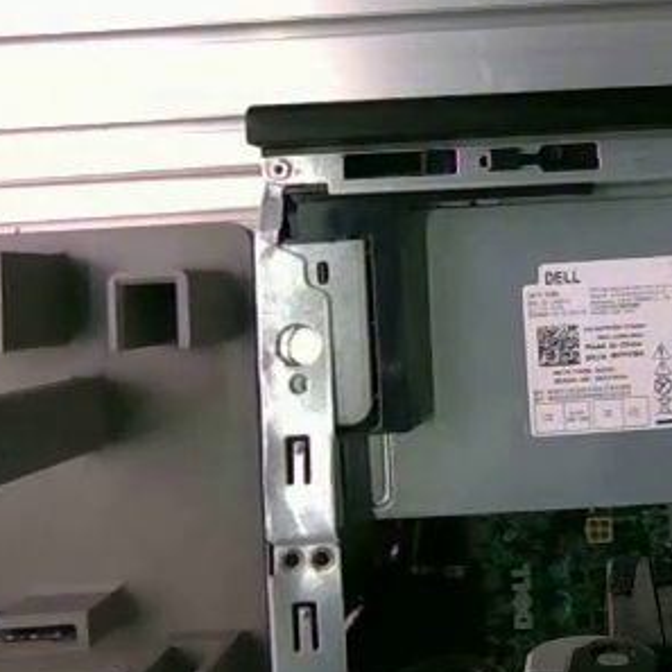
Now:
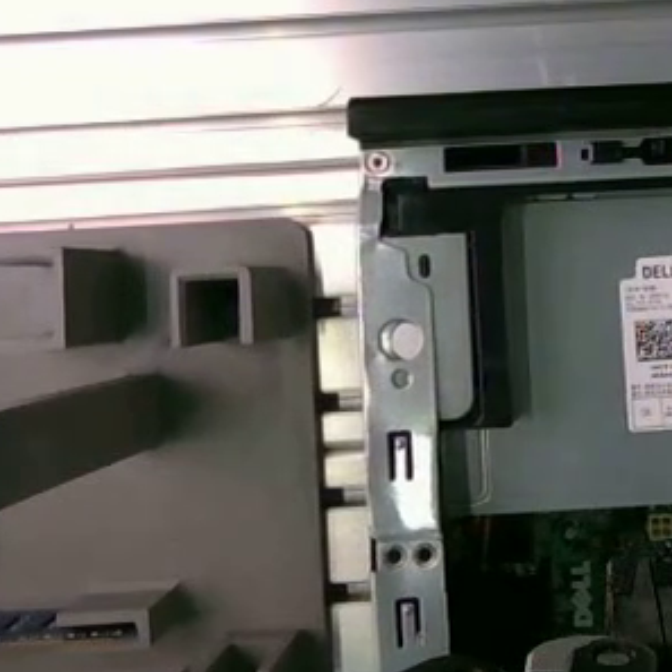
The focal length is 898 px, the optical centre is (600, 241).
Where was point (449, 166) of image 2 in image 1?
[348, 173]
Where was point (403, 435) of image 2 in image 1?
[302, 440]
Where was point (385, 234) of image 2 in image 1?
[284, 240]
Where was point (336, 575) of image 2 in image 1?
hidden
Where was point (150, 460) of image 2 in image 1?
[94, 462]
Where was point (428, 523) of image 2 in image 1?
[326, 527]
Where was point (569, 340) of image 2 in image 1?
[471, 345]
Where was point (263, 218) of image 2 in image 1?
[209, 221]
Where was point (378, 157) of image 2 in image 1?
[279, 164]
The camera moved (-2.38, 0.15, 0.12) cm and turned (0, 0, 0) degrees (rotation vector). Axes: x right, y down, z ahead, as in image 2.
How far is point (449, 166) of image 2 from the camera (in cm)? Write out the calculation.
Match in image 1: (348, 173)
Lens distortion: small
With the camera's turn undone = (348, 173) rotated by (0, 0, 0) degrees = (348, 173)
Shift in x = 348 - 449 = -101 px
Pixels from centre = 348 - 600 = -252 px
Depth = (focal length × move right - pixels from centre × move ahead) / shift = (898 × (-2.38) - (-252) × 0.12) / (-101) = (-2137.24 - (-30.24)) / (-101) = -2107 / (-101) = 20.9 cm
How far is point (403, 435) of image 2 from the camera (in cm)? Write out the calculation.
Match in image 1: (302, 440)
Lens distortion: small
With the camera's turn undone = (302, 440) rotated by (0, 0, 0) degrees = (302, 440)
Shift in x = 302 - 403 = -101 px
Pixels from centre = 302 - 600 = -298 px
Depth = (focal length × move right - pixels from centre × move ahead) / shift = (898 × (-2.38) - (-298) × 0.12) / (-101) = (-2137.24 - (-35.76)) / (-101) = -2101.48 / (-101) = 20.8 cm
